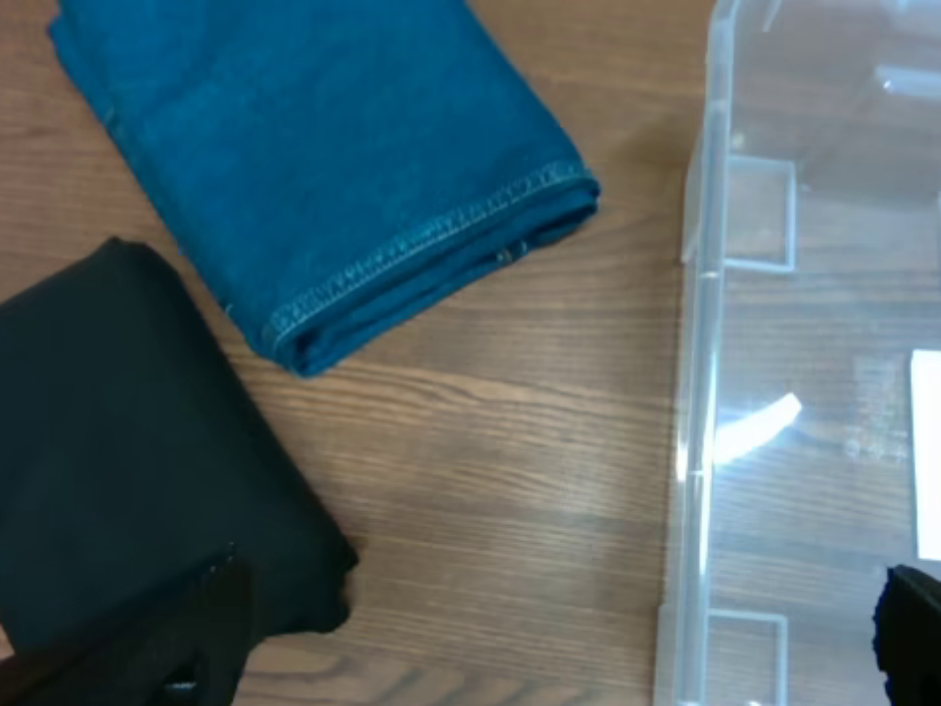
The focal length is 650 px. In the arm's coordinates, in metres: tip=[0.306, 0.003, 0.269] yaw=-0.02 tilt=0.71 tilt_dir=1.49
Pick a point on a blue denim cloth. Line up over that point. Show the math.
Blue denim cloth: at (353, 160)
Spot straight below the gripper: (530, 545)
Offset right in the picture ~ -0.101 m
Offset up in the picture ~ 0.200 m
Picture right, in the arm's axes = (cos(yaw), sin(yaw)) = (cos(-0.02), sin(-0.02)) = (1.000, -0.020)
Picture up, in the arm's axes = (-sin(yaw), cos(yaw)) = (0.020, 1.000)
Move = offset right * picture right + offset up * picture up = -0.101 * (1.000, -0.020) + 0.200 * (0.020, 1.000) = (-0.097, 0.202) m
Target = tip + move = (0.306, 0.003) + (-0.097, 0.202) = (0.209, 0.205) m
Distance to move = sqrt((-0.097)**2 + 0.202**2) = 0.224 m
Lined up before the move (within 0.02 m)? 0.224 >= 0.02, so no
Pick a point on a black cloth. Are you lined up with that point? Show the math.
Black cloth: at (114, 471)
Spot straight below the gripper: (530, 545)
Offset right in the picture ~ -0.208 m
Offset up in the picture ~ 0.033 m
Picture right, in the arm's axes = (cos(yaw), sin(yaw)) = (cos(-0.02), sin(-0.02)) = (1.000, -0.020)
Picture up, in the arm's axes = (-sin(yaw), cos(yaw)) = (0.020, 1.000)
Move = offset right * picture right + offset up * picture up = -0.208 * (1.000, -0.020) + 0.033 * (0.020, 1.000) = (-0.207, 0.037) m
Target = tip + move = (0.306, 0.003) + (-0.207, 0.037) = (0.099, 0.040) m
Distance to move = sqrt((-0.207)**2 + 0.037**2) = 0.210 m
Lined up (within 0.02 m)? 0.210 >= 0.02, so no
